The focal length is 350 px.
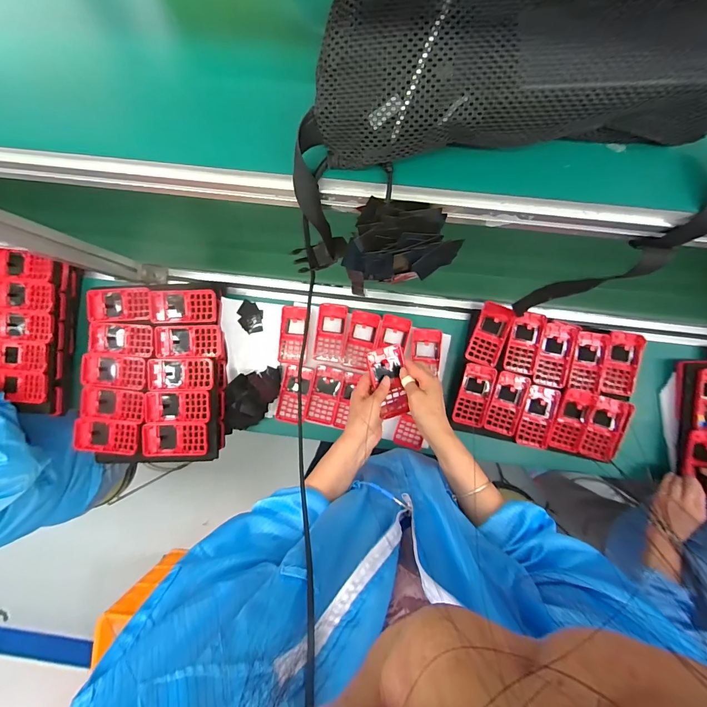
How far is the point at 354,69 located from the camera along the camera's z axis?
0.227 metres

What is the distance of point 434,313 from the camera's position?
0.786m

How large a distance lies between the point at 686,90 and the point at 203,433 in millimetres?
774

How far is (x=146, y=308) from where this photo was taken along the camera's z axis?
0.695 m

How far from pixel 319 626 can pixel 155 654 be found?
0.403ft

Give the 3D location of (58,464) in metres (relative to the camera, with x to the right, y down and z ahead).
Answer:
(-0.721, 0.271, 0.863)

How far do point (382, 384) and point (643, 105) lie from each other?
0.446 m

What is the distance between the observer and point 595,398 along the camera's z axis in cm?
73.0

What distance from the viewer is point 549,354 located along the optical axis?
0.724m

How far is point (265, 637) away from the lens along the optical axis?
26.2 cm

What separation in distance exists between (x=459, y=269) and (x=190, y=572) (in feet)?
2.418

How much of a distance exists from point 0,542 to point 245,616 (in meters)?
0.900

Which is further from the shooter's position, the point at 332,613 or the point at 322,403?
the point at 322,403

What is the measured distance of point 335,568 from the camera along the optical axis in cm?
35.8

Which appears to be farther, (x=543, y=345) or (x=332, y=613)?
(x=543, y=345)

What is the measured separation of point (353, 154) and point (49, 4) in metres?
0.799

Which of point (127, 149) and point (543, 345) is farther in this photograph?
point (127, 149)

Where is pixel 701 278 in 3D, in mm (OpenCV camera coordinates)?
(742, -161, 754)

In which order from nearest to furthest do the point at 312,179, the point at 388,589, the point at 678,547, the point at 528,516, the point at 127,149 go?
the point at 312,179 < the point at 388,589 < the point at 528,516 < the point at 678,547 < the point at 127,149

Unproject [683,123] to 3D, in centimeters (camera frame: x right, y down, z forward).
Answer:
(23.3, -16.2, 25.0)

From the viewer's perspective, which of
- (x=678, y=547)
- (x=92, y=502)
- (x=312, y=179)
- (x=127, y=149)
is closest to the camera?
(x=312, y=179)

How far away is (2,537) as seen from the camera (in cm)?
79.1

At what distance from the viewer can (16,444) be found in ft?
2.237
